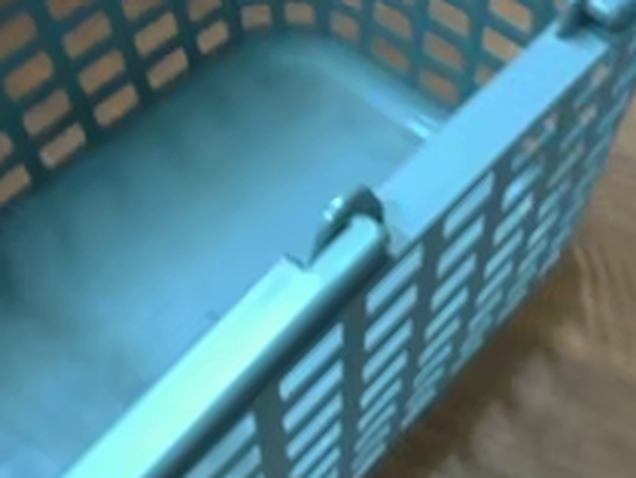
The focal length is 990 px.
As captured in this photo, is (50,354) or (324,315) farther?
(50,354)

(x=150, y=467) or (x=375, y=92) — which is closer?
(x=150, y=467)

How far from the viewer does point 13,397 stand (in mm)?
490

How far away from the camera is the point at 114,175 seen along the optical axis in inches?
21.96

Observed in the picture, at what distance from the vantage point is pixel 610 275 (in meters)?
0.545

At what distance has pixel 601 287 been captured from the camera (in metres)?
0.539

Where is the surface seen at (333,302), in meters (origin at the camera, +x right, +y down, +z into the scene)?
(0.004, 0.014, 0.215)

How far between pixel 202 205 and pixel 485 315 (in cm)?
18.5

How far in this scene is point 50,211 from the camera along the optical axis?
544 mm

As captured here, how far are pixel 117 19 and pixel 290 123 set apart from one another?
105 millimetres

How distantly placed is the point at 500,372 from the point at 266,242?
14.0 centimetres

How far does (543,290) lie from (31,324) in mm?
263

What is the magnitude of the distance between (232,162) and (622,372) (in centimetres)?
24.1

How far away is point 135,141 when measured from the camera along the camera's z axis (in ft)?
1.863

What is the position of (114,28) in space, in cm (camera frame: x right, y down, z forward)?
(-9.8, -10.2, 53.6)

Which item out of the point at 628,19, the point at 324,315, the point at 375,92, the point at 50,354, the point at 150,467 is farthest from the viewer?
the point at 375,92

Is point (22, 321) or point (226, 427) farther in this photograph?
point (22, 321)

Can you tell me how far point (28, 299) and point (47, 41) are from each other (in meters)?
0.123

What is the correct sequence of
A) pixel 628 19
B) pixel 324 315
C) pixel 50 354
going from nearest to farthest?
pixel 324 315 → pixel 628 19 → pixel 50 354

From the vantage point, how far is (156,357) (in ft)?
1.634

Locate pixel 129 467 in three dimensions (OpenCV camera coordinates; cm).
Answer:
(-3.5, 4.3, 19.0)

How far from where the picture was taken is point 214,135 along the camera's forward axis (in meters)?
0.577

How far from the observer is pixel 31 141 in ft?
1.734
